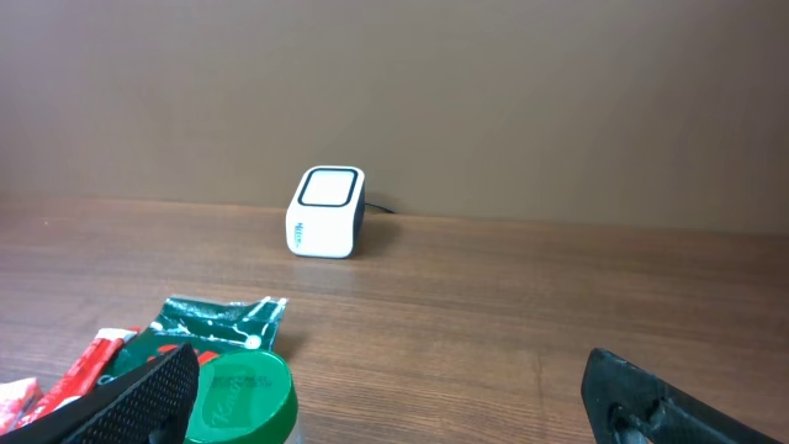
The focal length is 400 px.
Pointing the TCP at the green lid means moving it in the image down.
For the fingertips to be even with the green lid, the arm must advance 0.08 metres.
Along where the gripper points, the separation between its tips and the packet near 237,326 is 0.22 metres.
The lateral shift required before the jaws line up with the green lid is 0.08 metres to the left.
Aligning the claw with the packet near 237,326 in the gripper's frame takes 0.14 metres to the left and 0.17 metres down.
